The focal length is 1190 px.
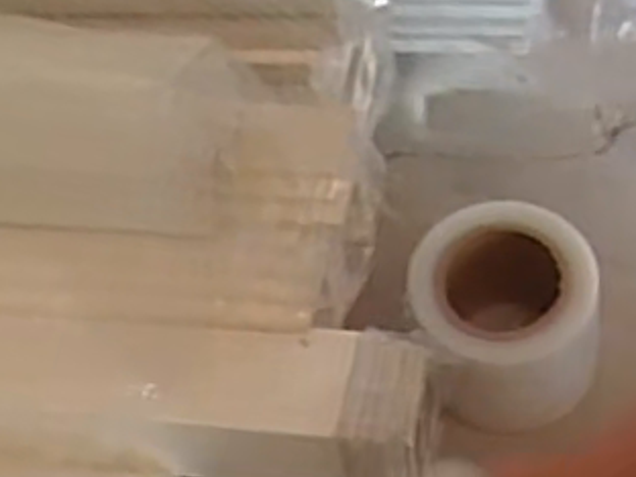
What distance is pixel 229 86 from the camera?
55.2 centimetres

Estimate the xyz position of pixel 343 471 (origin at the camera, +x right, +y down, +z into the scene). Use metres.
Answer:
(0.012, 0.110, 0.574)

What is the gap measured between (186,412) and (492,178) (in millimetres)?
421

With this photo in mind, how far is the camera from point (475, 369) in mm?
717

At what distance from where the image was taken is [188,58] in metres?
0.55

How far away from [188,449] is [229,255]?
95 mm

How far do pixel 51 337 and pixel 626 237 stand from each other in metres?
0.45

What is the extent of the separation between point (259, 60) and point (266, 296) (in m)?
0.15

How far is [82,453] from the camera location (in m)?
0.59

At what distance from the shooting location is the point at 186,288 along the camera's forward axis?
0.59 meters

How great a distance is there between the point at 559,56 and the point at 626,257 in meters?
0.17

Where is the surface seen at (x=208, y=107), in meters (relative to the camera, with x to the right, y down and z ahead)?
(-0.051, -0.062, 0.553)

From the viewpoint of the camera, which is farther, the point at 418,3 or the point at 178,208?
the point at 418,3

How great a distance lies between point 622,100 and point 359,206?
0.39m

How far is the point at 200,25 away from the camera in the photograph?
665 mm

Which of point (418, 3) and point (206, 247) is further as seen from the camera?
point (418, 3)

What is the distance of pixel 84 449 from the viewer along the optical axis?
1.935 feet

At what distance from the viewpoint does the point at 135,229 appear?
0.59m

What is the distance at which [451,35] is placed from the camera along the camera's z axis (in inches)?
36.46

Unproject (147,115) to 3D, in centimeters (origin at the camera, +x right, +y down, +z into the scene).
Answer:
(-7.9, -5.7, 54.9)
